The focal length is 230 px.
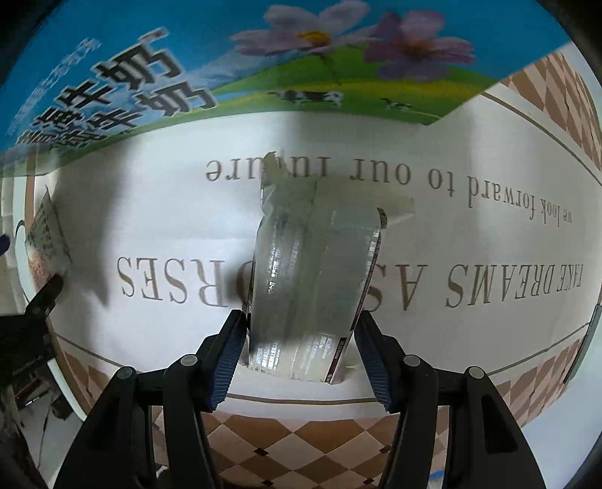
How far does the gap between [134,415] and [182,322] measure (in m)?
0.073

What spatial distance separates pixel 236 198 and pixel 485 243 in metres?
0.134

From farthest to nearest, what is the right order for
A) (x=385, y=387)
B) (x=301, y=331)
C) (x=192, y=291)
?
(x=192, y=291) > (x=301, y=331) > (x=385, y=387)

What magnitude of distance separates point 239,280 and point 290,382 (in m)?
0.066

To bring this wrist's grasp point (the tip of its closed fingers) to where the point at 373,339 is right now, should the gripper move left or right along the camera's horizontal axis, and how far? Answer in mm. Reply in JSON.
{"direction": "right", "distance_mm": 28}

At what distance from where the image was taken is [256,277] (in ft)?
0.282

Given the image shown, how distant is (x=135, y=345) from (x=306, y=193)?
147mm

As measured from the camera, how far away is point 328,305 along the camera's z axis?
0.085m

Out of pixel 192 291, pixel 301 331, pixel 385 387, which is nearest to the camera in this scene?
pixel 385 387

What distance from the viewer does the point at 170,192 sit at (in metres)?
0.100

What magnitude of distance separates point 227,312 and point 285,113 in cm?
10.0

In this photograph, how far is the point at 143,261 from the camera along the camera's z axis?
0.355ft

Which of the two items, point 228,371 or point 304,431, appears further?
point 304,431

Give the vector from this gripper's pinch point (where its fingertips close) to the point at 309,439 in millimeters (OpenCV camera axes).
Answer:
(6, 99, 3)

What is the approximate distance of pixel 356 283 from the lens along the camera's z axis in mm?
82

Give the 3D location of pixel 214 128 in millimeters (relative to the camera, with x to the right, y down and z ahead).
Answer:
(-40, -61, 94)

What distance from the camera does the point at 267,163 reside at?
96 millimetres

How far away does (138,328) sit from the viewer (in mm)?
118

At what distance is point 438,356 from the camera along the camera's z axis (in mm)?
114

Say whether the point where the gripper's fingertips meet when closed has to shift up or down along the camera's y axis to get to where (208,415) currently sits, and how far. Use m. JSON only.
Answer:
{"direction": "down", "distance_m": 0.080}

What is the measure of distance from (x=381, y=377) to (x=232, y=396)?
10.2 centimetres

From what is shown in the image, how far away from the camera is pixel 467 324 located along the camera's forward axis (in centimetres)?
11.0

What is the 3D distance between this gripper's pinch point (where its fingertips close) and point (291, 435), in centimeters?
9.4

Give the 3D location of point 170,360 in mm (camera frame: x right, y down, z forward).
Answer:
(-82, 67, 121)

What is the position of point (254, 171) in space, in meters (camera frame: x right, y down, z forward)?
(-0.020, -0.037, 0.098)
